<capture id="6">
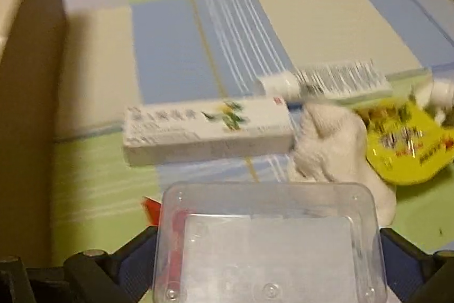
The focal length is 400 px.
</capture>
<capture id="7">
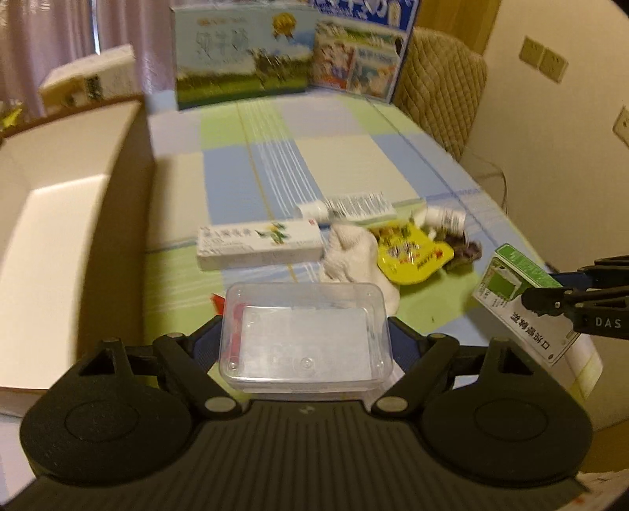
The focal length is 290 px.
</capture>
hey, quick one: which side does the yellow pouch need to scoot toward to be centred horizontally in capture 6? left
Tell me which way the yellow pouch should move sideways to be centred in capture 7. left
